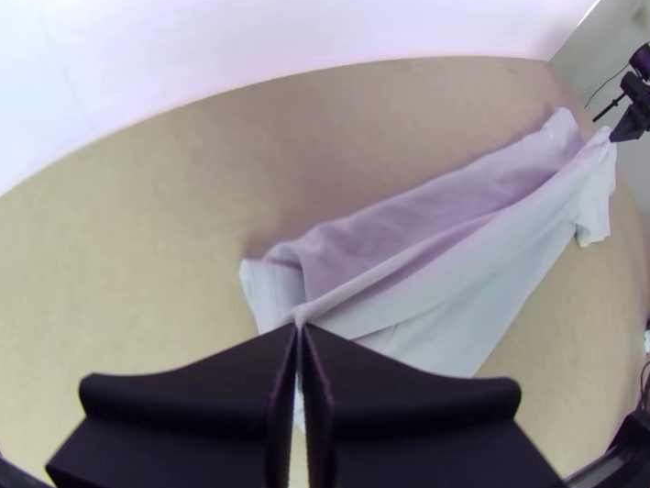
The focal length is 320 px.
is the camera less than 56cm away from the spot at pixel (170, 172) Yes.
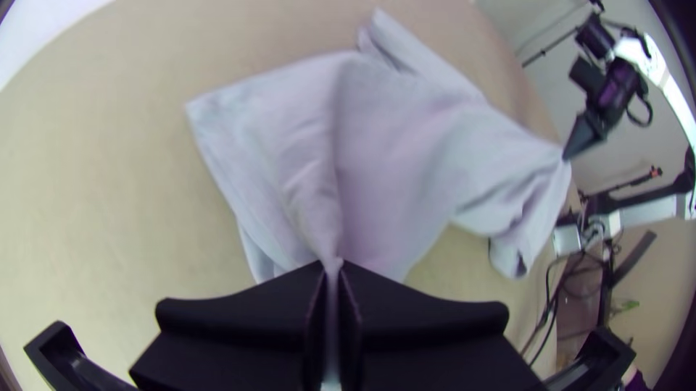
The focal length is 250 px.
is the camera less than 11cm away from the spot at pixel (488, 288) No.
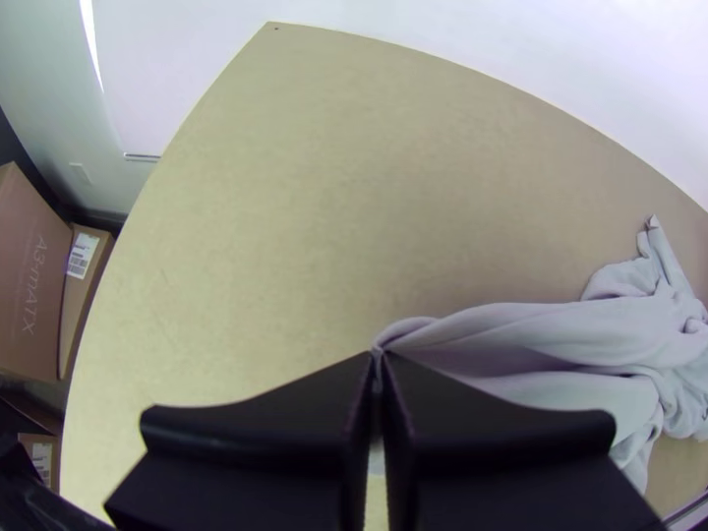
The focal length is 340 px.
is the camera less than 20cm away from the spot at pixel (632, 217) No.
